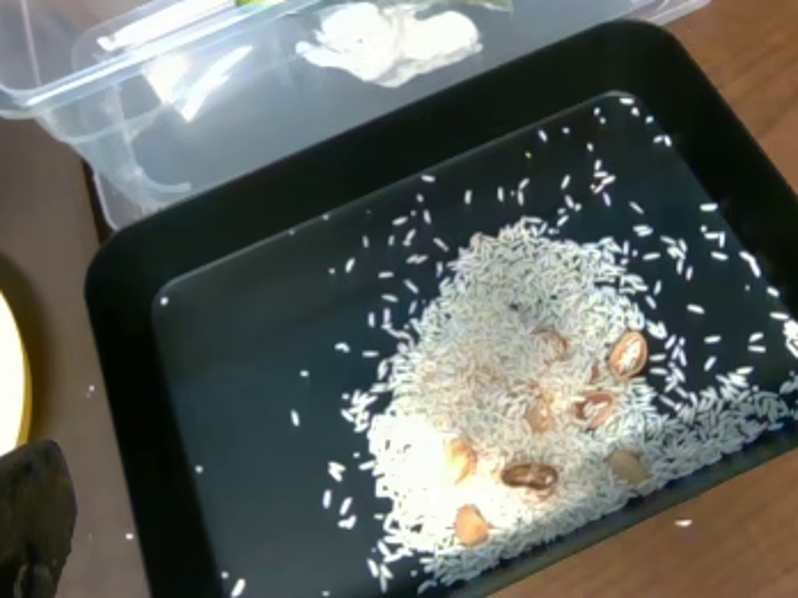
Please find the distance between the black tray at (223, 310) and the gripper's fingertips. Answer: About 249 millimeters.
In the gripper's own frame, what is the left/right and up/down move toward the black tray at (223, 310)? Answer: Left 91 millimeters / down 94 millimeters.
